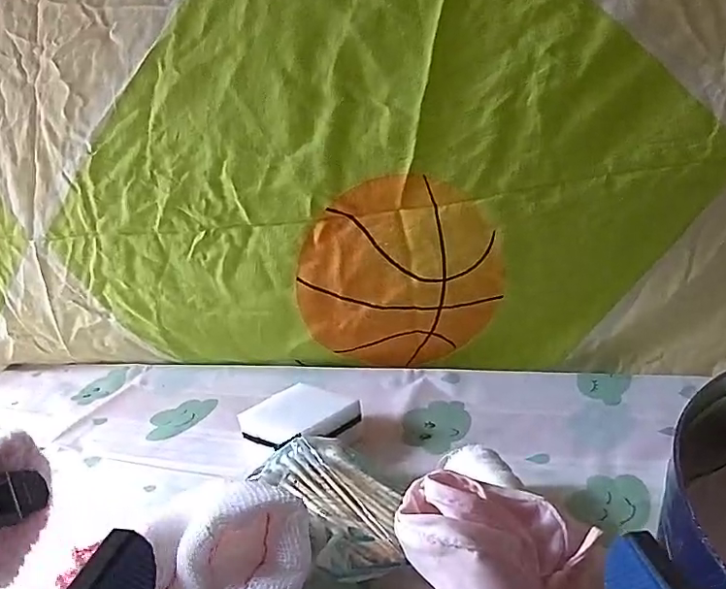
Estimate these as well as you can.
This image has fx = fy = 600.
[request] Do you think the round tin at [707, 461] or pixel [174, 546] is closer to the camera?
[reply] pixel [174, 546]
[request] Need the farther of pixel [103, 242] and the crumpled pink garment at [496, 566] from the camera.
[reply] pixel [103, 242]
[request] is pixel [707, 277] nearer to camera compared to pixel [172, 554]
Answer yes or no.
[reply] No
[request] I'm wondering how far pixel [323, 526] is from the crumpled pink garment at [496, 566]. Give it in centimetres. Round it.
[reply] 8
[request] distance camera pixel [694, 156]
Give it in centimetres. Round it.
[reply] 33
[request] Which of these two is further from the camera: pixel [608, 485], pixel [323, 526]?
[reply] pixel [608, 485]
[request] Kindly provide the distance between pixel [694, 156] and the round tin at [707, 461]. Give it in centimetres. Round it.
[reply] 19
